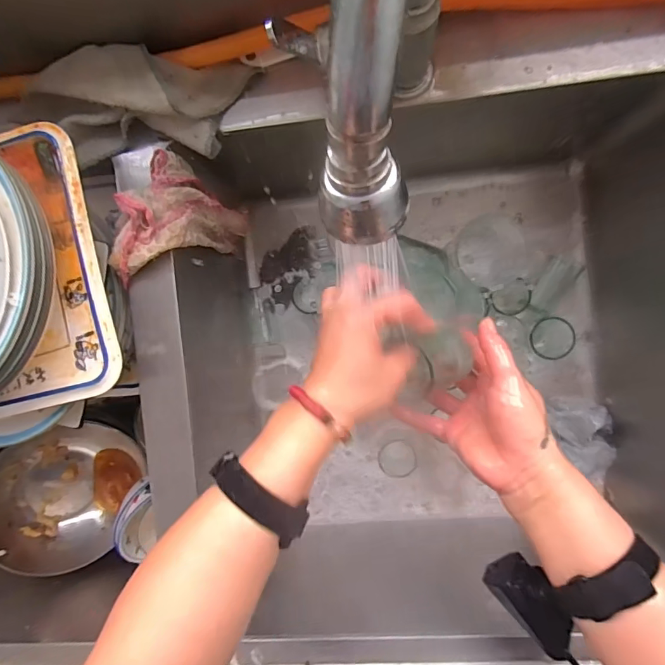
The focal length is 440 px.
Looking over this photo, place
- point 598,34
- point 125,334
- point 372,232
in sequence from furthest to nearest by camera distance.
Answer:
1. point 125,334
2. point 598,34
3. point 372,232

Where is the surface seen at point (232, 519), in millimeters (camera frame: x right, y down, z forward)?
(-66, 124, 289)

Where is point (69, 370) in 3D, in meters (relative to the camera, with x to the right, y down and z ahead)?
(-0.239, 0.035, 0.397)

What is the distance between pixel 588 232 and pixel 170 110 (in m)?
0.542

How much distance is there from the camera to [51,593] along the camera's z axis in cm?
57.5

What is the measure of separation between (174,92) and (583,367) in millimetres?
608

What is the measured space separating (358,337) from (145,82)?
0.991 feet

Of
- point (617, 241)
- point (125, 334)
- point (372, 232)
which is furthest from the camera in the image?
point (617, 241)

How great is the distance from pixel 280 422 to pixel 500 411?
16.5 centimetres

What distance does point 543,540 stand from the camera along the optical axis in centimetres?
31.5

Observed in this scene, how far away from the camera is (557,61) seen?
39.2 centimetres

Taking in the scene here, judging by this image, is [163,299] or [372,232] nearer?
[372,232]

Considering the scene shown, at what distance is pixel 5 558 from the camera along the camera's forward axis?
1.785 feet

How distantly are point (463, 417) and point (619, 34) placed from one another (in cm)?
36.3

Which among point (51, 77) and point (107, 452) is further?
point (107, 452)

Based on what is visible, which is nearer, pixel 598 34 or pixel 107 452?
pixel 598 34

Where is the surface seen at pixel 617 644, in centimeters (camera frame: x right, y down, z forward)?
(19.1, 20.9, 29.4)

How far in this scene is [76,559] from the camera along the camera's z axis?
60.1cm

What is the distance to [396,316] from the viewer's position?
1.055 feet

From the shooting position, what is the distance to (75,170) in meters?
0.392

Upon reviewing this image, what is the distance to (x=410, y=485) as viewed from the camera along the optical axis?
650 mm

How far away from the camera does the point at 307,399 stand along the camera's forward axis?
0.298 meters
